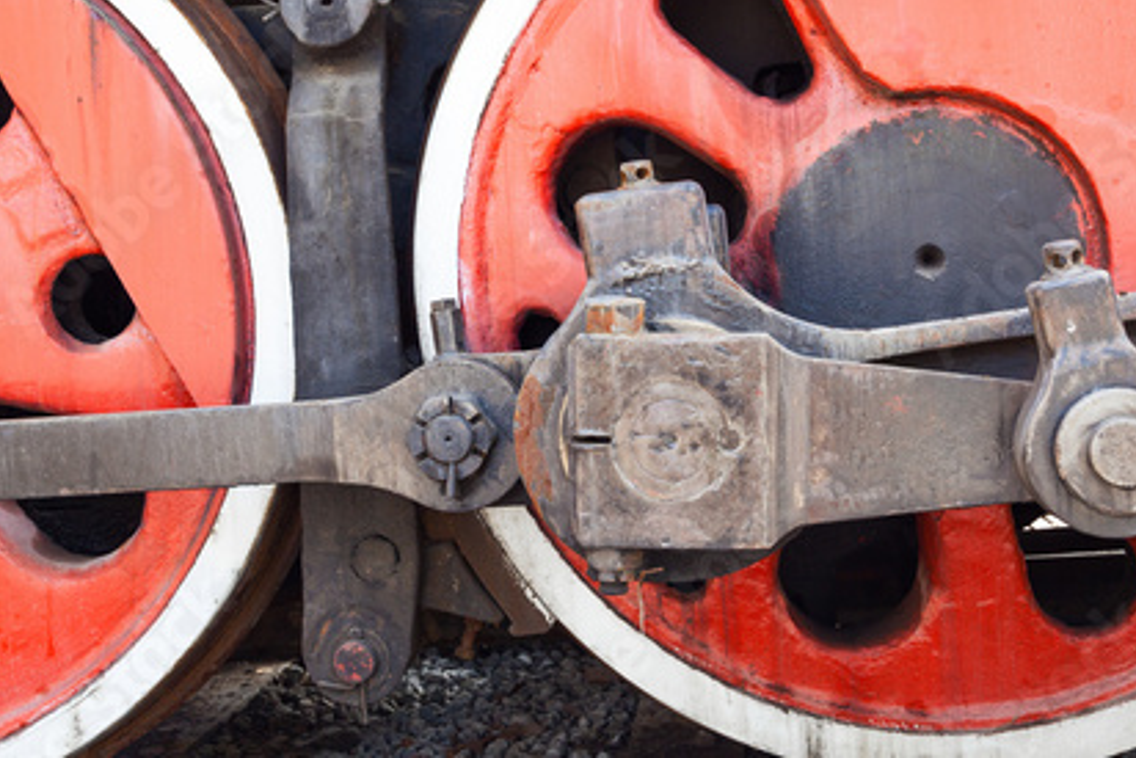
**Question:** Does a 0.2 metres opening suffice to grasp the hole in wheel near (638,147) across its width? True or false?
**Answer:** False

